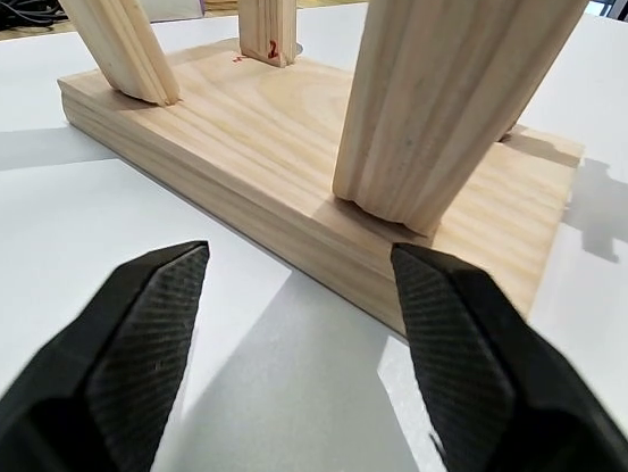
> Okay, pixel (110, 173) versus pixel (45, 308): which one's closer to the camera?
Pixel (45, 308)
> Pixel (260, 396) vs pixel (589, 304): is the first one nearer the camera? Yes or no?
Yes
> Let me know the depth of pixel (359, 378).
4.3 inches
> Is pixel (437, 39) more distant from the camera than 7 inches? Yes or no?
No
> How far is pixel (419, 237) from me, looking through this camera?
4.7 inches
